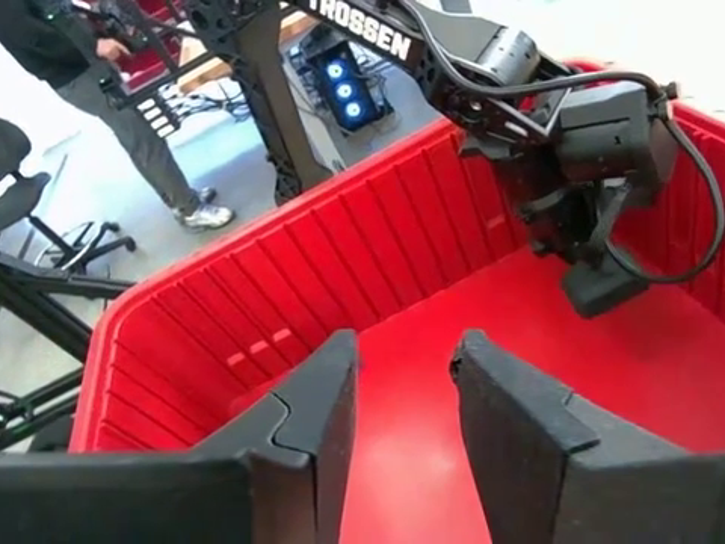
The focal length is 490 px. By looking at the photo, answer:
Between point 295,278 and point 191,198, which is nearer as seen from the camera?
point 295,278

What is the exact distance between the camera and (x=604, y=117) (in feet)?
1.070

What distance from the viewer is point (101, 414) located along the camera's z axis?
1.228ft

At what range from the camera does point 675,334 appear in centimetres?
45.7

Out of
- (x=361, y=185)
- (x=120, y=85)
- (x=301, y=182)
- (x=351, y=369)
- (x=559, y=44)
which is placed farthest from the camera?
(x=120, y=85)

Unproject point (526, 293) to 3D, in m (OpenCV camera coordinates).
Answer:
(0.184, 0.024, 0.549)

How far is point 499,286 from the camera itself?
0.569m

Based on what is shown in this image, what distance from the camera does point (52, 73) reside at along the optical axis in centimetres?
218.6

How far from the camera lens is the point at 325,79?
2621 millimetres

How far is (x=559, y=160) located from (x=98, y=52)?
7.767 feet

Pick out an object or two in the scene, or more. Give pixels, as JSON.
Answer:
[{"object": "person", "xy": [71, 44]}]

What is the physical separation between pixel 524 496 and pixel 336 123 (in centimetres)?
289.8

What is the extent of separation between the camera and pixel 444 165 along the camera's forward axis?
1.594 feet

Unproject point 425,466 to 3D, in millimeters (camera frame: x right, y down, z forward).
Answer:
(60, 186, 471)

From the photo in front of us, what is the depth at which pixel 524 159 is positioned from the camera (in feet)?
1.233

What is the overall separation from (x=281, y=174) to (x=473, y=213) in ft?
0.762

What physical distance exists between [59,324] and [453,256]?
52.0cm

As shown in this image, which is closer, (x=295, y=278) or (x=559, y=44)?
(x=295, y=278)
